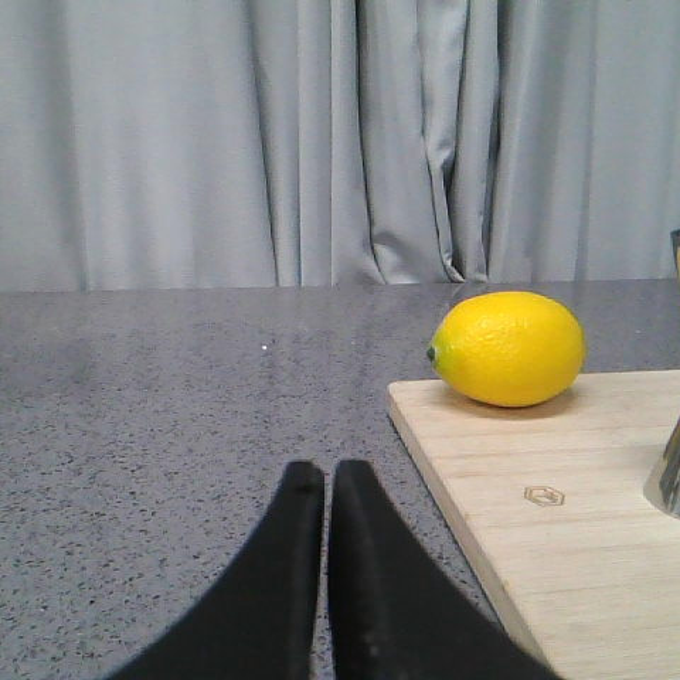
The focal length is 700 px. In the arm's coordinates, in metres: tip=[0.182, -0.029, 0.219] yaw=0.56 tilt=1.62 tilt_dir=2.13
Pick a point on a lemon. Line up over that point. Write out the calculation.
Lemon: at (507, 349)
Where the gripper would land: below the picture
Error right in the picture ≈ 0.097 m
Error up in the picture ≈ 0.240 m
Picture right, in the arm's axes = (cos(yaw), sin(yaw)) = (cos(0.56), sin(0.56)) = (0.847, 0.531)
Picture up, in the arm's axes = (-sin(yaw), cos(yaw)) = (-0.531, 0.847)
Move = error right × picture right + error up × picture up = 0.097 × (0.847, 0.531) + 0.240 × (-0.531, 0.847) = (-0.045, 0.255) m
Target = tip + move = (0.182, -0.029) + (-0.045, 0.255) = (0.137, 0.226) m
Distance to move = √((-0.045)² + 0.255²) = 0.259 m
Already lined up (within 0.02 m)? 0.259 ≥ 0.02, so no
